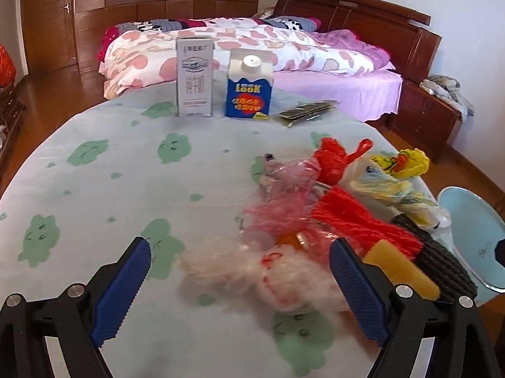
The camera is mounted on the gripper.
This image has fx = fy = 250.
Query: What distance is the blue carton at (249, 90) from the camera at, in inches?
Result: 14.9
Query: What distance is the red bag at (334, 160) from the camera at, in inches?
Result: 10.1
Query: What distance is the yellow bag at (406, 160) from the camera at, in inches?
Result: 10.9
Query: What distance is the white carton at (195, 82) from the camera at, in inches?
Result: 14.1
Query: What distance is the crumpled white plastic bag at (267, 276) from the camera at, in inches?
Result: 6.0
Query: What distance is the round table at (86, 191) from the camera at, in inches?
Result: 9.5
